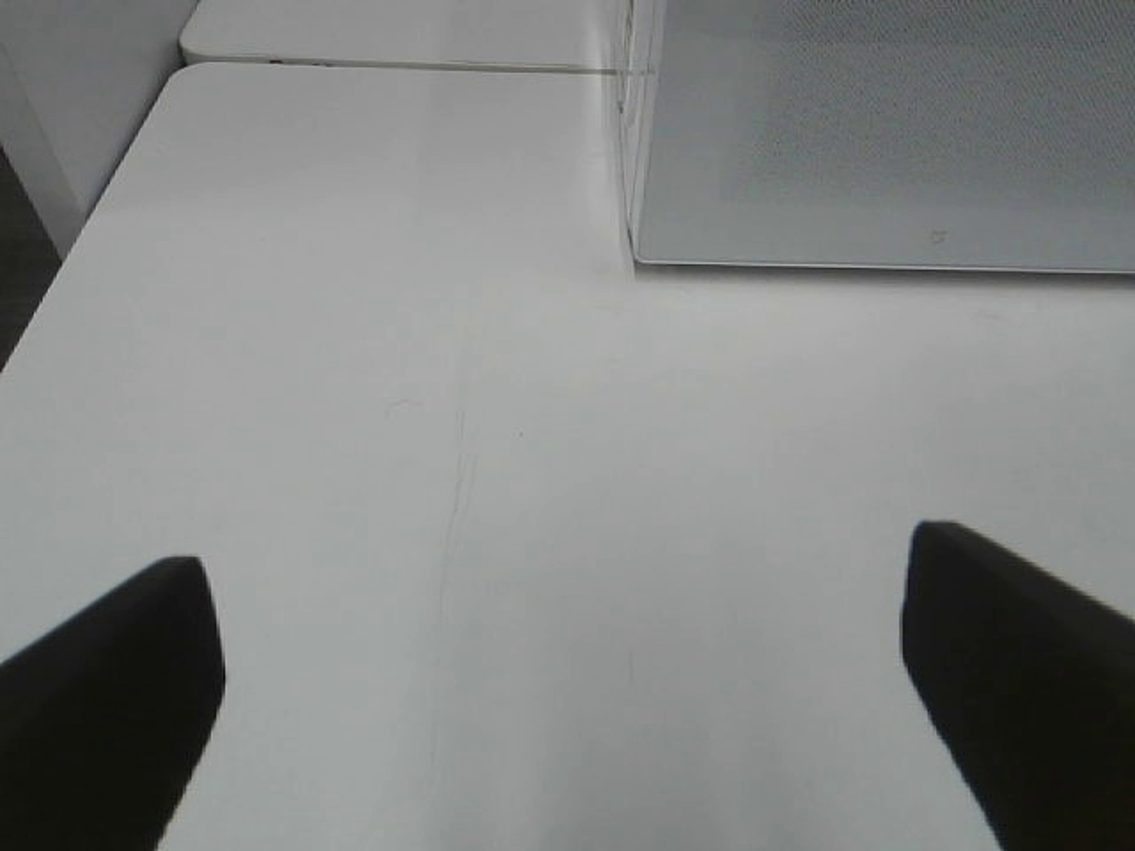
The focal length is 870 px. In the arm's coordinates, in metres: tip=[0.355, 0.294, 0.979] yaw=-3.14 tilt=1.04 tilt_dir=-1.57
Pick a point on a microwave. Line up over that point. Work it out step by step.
Microwave: at (905, 133)
Where the gripper would land: below the image
Offset right in the image ≈ 0.184 m
Offset up in the image ≈ 0.343 m
Image right, in the arm's axes = (cos(yaw), sin(yaw)) = (cos(-3.14), sin(-3.14)) = (-1.000, -0.002)
Image up, in the arm's axes = (-sin(yaw), cos(yaw)) = (0.002, -1.000)
Move = offset right * image right + offset up * image up = 0.184 * (-1.000, -0.002) + 0.343 * (0.002, -1.000) = (-0.183, -0.343) m
New position = tip + move = (0.355, 0.294) + (-0.183, -0.343) = (0.172, -0.049) m
Distance to move = sqrt((-0.183)^2 + (-0.343)^2) = 0.389 m
Already lined up (within 0.02 m)? 0.389 >= 0.02, so no
